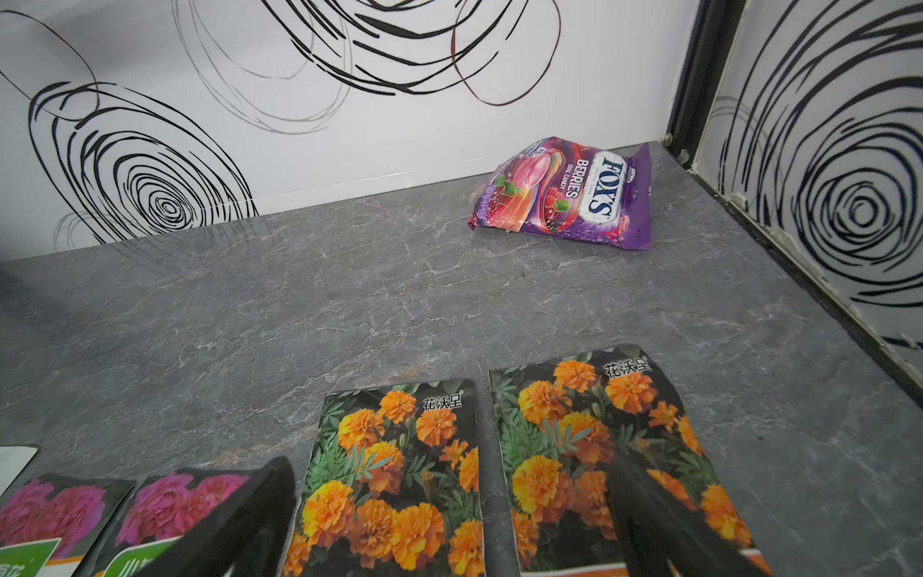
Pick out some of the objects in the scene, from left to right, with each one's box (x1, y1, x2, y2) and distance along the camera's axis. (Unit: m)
1. pink flower seed packet: [95, 469, 253, 577]; 0.206 m
2. orange flower seed packet: [282, 379, 485, 577]; 0.193 m
3. purple candy bag: [469, 137, 651, 250]; 0.319 m
4. orange flower seed packet: [490, 345, 769, 577]; 0.198 m

